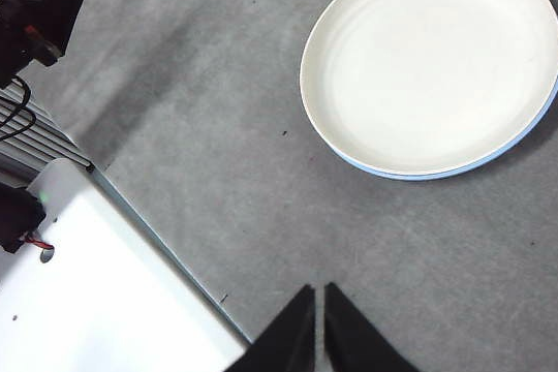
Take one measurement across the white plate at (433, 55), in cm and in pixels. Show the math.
Real size: about 20.0 cm
Edges: (312, 124), (552, 5)
Size in the image = sqrt((552 - 312)^2 + (124 - 5)^2) = 268 px
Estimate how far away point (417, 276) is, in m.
0.337
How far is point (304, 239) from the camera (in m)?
0.383
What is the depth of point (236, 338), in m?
0.374
